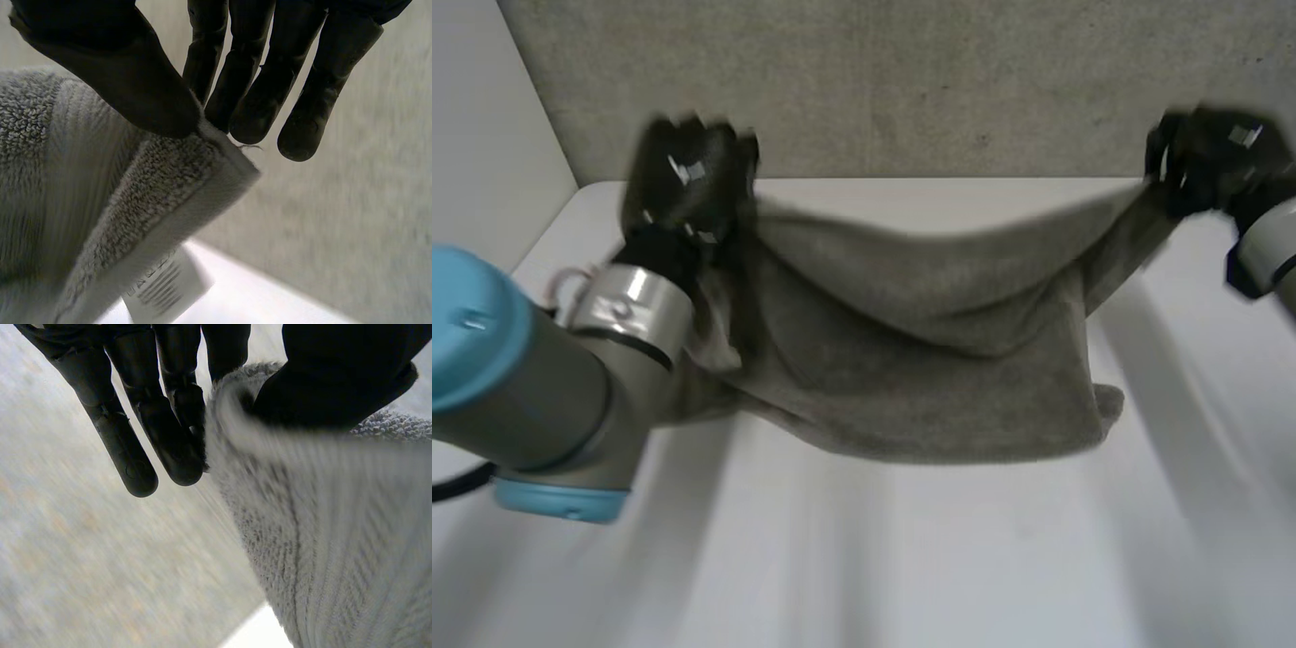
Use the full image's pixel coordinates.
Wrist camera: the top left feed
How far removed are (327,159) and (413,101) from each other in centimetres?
19.0

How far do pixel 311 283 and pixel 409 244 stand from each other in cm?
20.0

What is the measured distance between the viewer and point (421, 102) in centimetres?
49.5

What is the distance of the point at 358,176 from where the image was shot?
0.52m

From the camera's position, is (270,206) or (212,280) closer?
(212,280)

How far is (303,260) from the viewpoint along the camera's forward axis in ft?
1.81

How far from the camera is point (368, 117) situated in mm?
518

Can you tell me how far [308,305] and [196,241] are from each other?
0.857ft

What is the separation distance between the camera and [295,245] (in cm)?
55.4

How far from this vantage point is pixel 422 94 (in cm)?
49.4

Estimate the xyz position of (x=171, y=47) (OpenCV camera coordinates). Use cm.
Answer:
(-9.9, -26.2, 61.9)

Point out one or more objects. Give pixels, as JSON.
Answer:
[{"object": "white label", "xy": [166, 286]}]

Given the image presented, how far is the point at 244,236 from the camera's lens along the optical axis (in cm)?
58.0

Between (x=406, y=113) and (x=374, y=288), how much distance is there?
0.34 m

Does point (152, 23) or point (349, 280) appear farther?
point (152, 23)

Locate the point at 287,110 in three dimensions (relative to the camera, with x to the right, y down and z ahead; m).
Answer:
(0.153, -0.103, 0.554)

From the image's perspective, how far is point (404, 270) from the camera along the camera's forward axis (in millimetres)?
505
